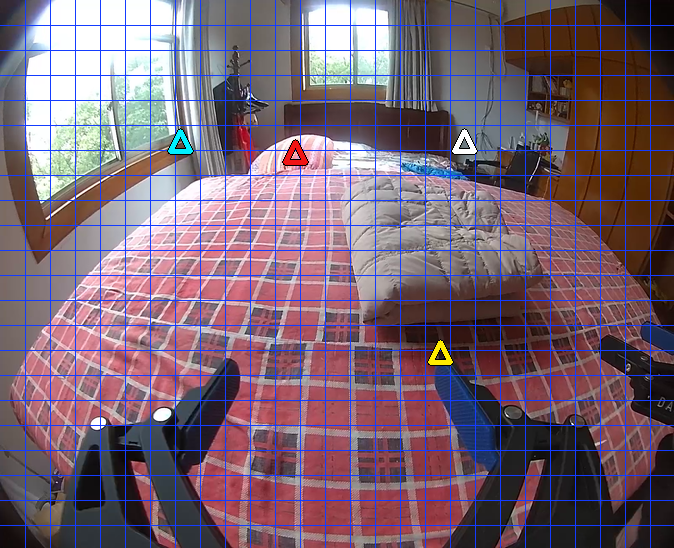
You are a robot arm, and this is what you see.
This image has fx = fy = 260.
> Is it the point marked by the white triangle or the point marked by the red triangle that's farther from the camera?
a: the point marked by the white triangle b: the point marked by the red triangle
a
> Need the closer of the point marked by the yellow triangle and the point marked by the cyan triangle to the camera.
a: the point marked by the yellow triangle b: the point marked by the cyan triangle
a
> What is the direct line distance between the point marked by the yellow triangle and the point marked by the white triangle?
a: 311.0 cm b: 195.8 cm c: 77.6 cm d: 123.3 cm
a
